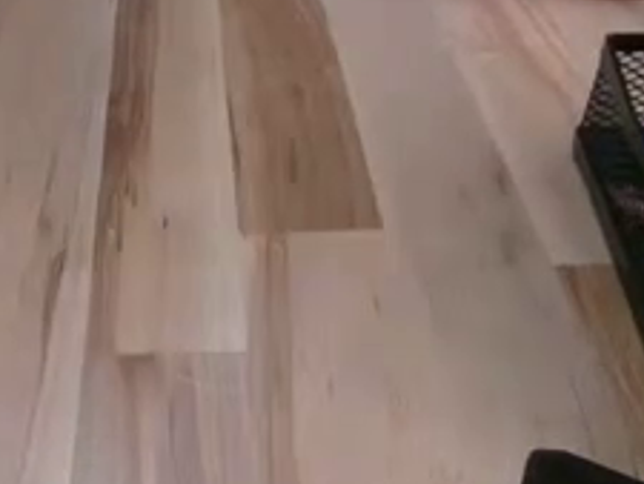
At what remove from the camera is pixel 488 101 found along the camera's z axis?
0.352m

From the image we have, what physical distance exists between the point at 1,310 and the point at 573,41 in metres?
0.248

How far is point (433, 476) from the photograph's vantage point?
0.218 m

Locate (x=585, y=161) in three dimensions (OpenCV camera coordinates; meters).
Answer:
(0.079, -0.024, 0.316)

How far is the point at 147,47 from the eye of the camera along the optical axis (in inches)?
14.72

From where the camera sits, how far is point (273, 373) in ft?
0.786

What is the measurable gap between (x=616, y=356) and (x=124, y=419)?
0.126 metres

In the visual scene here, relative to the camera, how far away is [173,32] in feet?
1.265

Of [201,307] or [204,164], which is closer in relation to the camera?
[201,307]

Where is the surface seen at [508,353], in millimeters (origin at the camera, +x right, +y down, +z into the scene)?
(46, 29, 252)

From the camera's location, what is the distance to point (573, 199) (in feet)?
1.008

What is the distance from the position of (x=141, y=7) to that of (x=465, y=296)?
0.211 m

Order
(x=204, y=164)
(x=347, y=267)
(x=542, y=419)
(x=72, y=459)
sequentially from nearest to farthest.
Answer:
(x=72, y=459) → (x=542, y=419) → (x=347, y=267) → (x=204, y=164)

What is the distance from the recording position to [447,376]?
0.244 metres

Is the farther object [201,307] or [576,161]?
[576,161]

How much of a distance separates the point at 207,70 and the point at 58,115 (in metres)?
0.062

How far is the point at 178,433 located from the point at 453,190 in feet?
0.424

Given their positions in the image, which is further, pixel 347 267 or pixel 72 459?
pixel 347 267

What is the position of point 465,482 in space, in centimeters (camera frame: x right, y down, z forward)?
(3.1, 5.5, 21.8)

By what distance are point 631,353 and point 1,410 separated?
16.1 cm

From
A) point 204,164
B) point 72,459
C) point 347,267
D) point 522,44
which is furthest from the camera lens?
point 522,44

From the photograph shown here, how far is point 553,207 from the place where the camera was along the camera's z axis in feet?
0.996

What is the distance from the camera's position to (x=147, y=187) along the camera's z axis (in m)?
0.300
